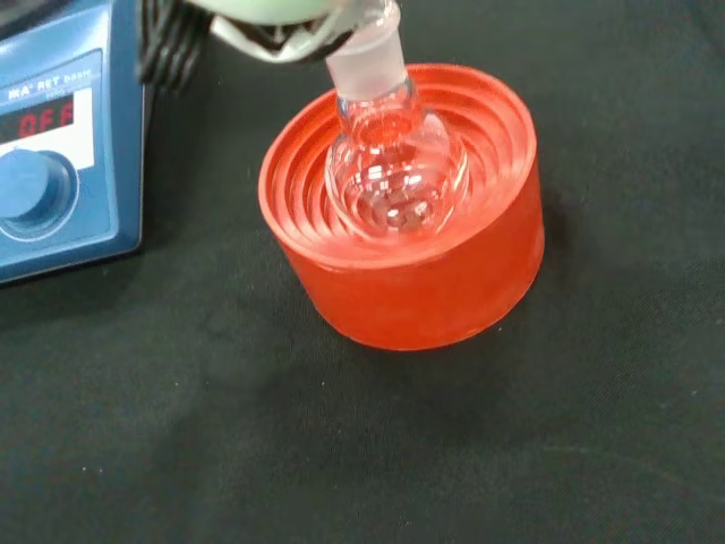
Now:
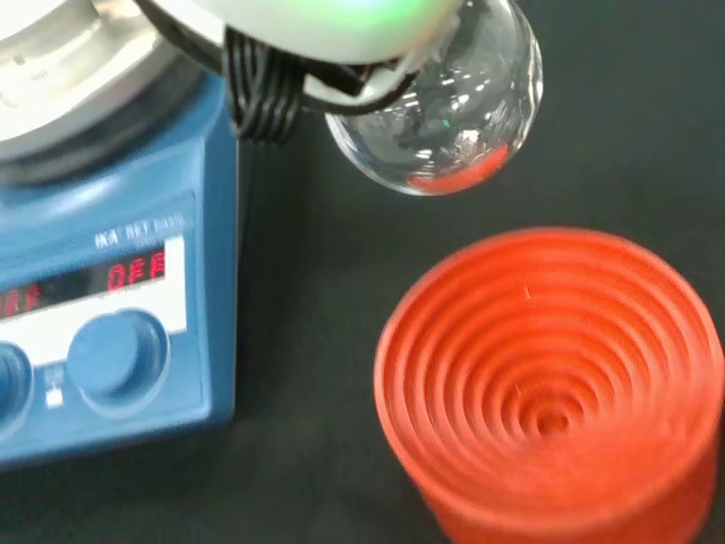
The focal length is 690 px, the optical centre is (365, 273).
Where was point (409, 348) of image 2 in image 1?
[289, 157]
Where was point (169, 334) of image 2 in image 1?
[78, 172]
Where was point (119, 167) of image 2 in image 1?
[29, 30]
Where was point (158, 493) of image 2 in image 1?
[72, 312]
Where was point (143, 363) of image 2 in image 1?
[54, 195]
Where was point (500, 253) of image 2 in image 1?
hidden
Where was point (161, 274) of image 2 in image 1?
[70, 121]
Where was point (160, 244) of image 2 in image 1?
[69, 94]
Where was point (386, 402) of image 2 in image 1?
[268, 194]
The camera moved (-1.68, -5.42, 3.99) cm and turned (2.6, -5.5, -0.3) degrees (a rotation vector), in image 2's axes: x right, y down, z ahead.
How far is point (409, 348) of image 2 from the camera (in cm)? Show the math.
Same point in image 1: (289, 157)
Lens distortion: small
Corrected for the turn = (289, 157) rotated by (-2.6, 5.5, 0.3) degrees = (356, 189)
Disparity in y = 189 - 348 = -159 px
Pixels from centre = 189 - 273 = -84 px
Depth = (focal length × move down - pixels from centre × move ahead) / disparity = (690 × (-5.42) - (-84) × 3.99) / (-159) = (-3739.8 - (-335.16)) / (-159) = -3404.64 / (-159) = 21.4 cm
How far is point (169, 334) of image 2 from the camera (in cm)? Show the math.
Same point in image 1: (78, 172)
Lens distortion: small
Corrected for the turn = (78, 172) rotated by (-2.6, 5.5, 0.3) degrees = (155, 205)
Disparity in y = 205 - 334 = -129 px
Pixels from centre = 205 - 273 = -68 px
Depth = (focal length × move down - pixels from centre × move ahead) / disparity = (690 × (-5.42) - (-68) × 3.99) / (-129) = (-3739.8 - (-271.32)) / (-129) = -3468.48 / (-129) = 26.9 cm
